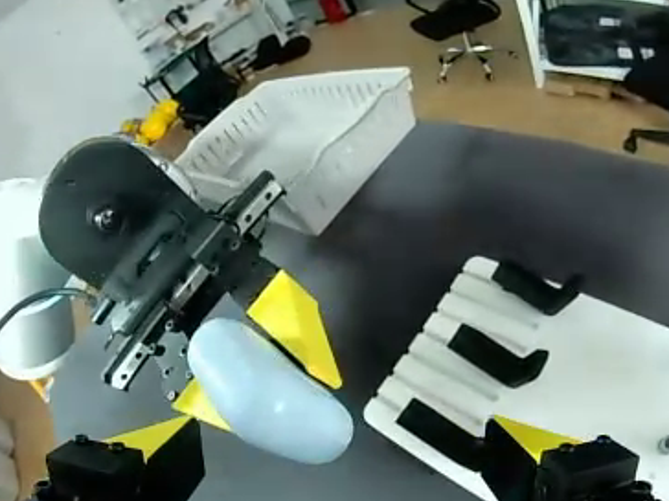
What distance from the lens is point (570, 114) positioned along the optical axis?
57.55 inches

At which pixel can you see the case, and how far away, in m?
[269, 393], 0.108 m

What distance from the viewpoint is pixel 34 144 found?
294.0 centimetres

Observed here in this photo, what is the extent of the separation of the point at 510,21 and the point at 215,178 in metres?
2.94

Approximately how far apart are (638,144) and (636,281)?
1.46 meters

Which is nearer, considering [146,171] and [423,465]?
[146,171]

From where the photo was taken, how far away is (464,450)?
0.638ft

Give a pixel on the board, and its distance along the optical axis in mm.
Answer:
(653, 393), 171 mm

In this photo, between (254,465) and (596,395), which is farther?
(254,465)

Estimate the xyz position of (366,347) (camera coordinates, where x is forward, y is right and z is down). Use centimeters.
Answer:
(30.8, 2.6, 7.9)

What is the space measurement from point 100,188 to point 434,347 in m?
0.24

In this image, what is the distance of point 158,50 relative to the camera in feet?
11.49

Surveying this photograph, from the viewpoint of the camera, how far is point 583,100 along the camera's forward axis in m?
1.49

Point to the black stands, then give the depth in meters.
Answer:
(498, 353), 0.226 meters

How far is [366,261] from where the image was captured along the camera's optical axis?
1.214 ft

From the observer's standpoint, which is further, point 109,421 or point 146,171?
point 109,421

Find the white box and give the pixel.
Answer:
(320, 134)

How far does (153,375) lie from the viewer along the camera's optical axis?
40.4 cm

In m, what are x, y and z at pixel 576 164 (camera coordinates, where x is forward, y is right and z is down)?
(0.330, 0.239, -0.093)

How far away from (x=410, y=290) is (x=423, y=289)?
1.1 cm

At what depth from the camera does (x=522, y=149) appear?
14.84 inches
